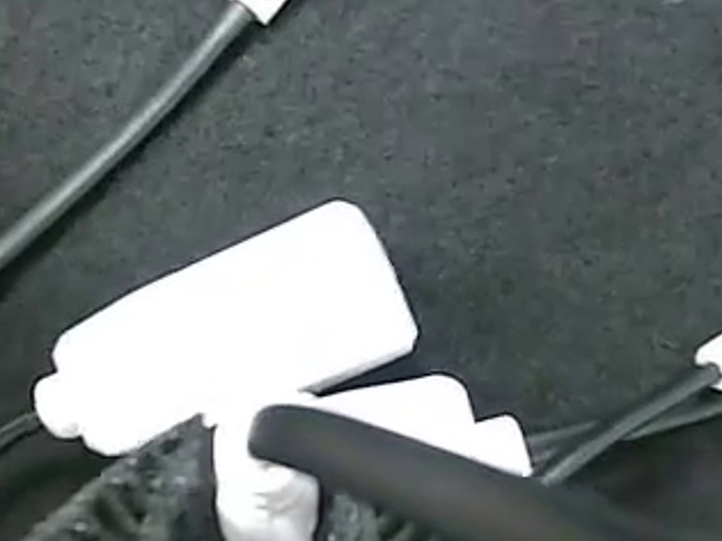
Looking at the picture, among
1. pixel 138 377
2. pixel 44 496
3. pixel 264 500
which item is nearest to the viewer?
pixel 264 500

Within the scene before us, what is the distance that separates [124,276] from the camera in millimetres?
173

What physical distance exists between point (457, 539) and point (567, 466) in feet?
0.189

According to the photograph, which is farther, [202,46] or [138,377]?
[202,46]

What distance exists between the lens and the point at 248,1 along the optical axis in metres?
0.179

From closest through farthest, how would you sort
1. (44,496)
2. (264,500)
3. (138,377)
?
1. (264,500)
2. (138,377)
3. (44,496)

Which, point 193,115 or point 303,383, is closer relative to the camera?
point 303,383

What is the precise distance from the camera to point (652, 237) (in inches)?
6.73

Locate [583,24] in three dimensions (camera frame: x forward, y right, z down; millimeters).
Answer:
(180, 38, -42)

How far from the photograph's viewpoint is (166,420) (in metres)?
0.142

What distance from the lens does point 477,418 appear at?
0.165 m

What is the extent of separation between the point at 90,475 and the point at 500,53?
0.098 metres

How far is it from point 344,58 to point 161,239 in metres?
0.044

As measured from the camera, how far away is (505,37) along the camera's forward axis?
0.180 m

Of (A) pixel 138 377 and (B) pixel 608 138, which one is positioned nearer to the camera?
(A) pixel 138 377

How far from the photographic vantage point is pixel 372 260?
0.467 feet

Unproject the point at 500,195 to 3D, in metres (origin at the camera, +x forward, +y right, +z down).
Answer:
(0.173, 0.023, -0.012)

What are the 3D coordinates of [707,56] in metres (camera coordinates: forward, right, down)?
(0.178, 0.058, -0.036)

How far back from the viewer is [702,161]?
174mm

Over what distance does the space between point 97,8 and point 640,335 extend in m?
0.108

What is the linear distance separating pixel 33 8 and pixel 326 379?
0.090 metres

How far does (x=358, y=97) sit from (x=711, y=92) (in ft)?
0.193

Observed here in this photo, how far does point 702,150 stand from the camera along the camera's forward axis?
17.4 centimetres
